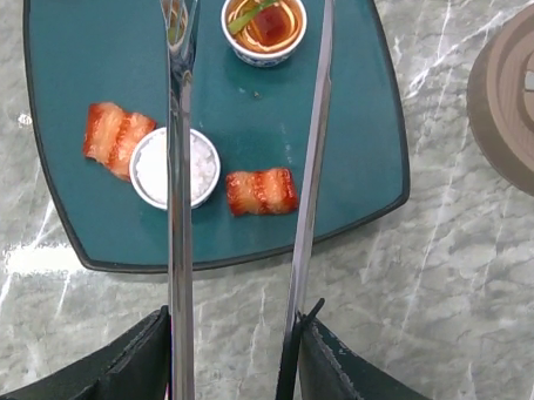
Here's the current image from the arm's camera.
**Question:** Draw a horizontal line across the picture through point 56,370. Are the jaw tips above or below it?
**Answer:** Above

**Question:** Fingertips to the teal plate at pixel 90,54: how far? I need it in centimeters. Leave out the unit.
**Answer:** 17.6

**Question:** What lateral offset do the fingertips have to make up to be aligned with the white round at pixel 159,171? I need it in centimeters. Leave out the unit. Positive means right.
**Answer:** -4.0

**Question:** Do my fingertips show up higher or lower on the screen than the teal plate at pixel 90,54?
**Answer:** Lower

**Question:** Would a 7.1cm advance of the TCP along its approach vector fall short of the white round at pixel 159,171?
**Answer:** Yes

